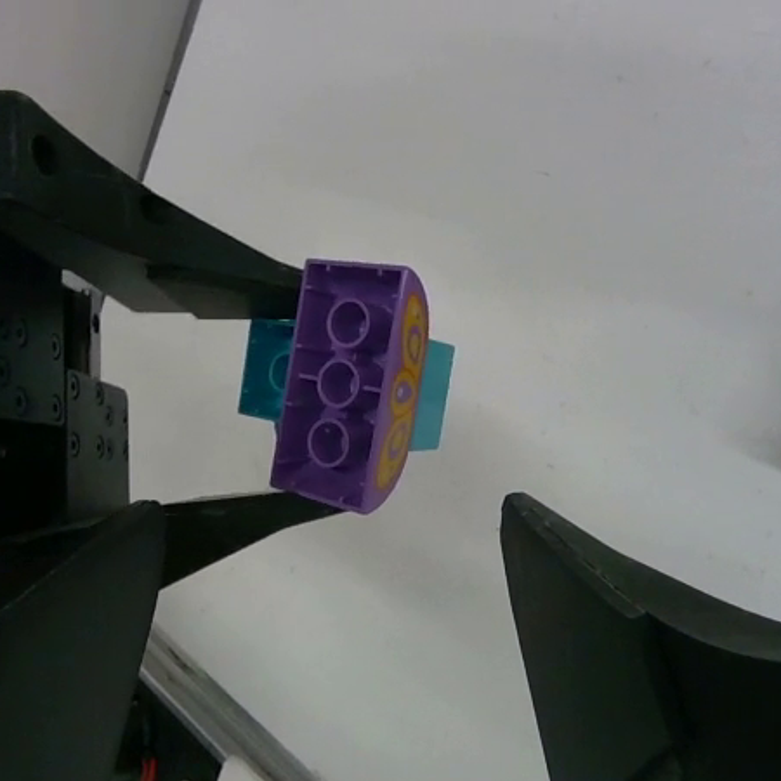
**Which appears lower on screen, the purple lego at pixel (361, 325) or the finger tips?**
the finger tips

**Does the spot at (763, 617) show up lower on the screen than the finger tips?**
yes

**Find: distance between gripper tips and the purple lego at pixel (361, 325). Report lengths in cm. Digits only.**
5.5

